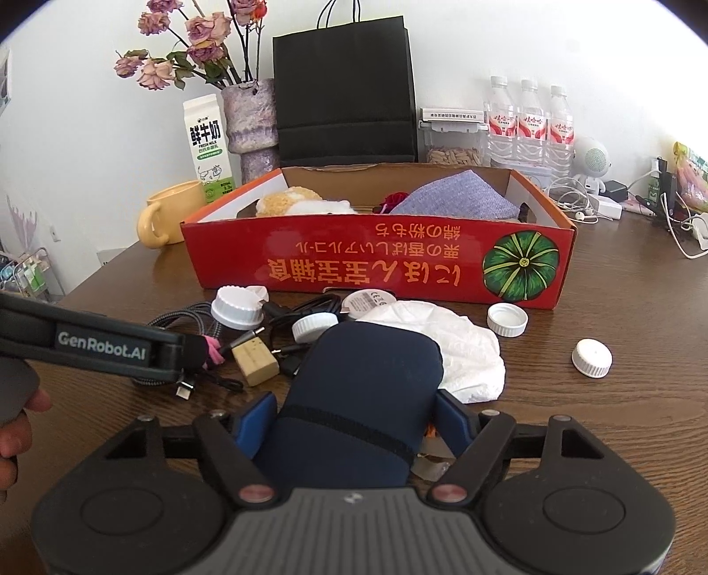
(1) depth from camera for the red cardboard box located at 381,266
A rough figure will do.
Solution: Estimated at 10 inches.
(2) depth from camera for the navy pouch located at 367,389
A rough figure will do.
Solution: Estimated at 5 inches.
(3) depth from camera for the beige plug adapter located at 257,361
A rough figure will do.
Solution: Estimated at 8 inches.
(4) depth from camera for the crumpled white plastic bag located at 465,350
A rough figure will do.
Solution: Estimated at 7 inches.
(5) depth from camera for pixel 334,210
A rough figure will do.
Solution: Estimated at 13 inches.
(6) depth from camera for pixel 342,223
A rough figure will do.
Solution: Estimated at 9 inches.
